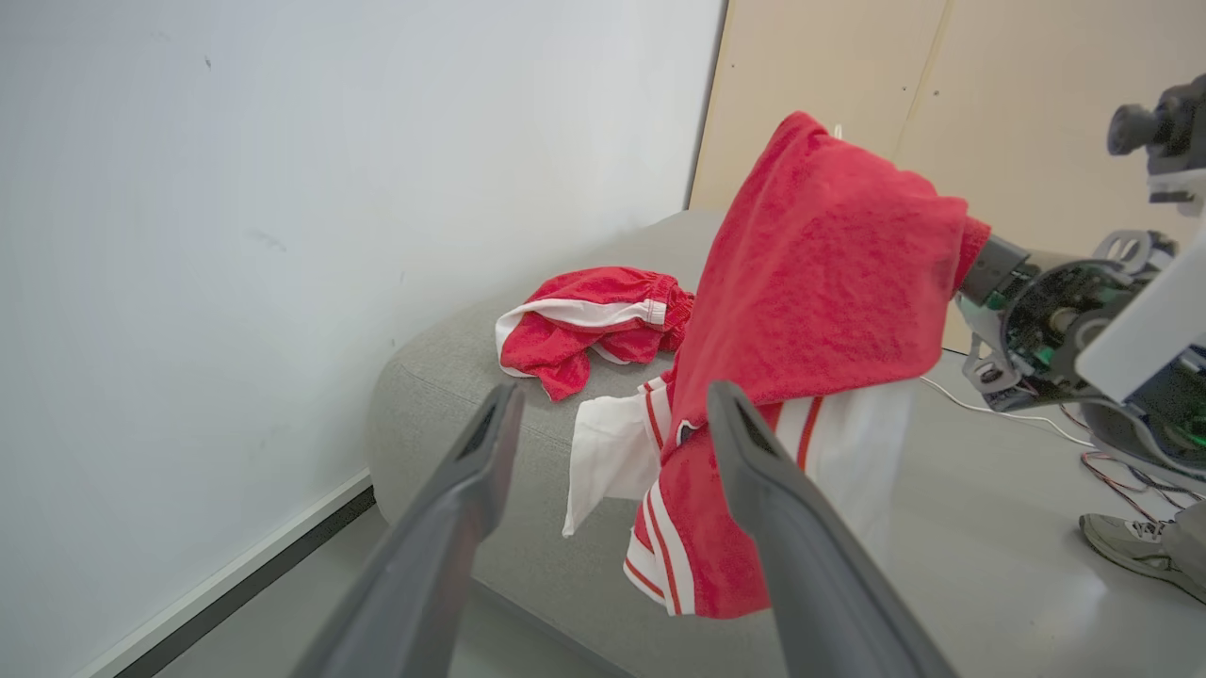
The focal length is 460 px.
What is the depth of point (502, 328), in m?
0.466
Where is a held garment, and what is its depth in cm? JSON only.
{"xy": [829, 273], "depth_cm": 17.2}
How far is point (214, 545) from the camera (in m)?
0.516
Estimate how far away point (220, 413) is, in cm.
48.0
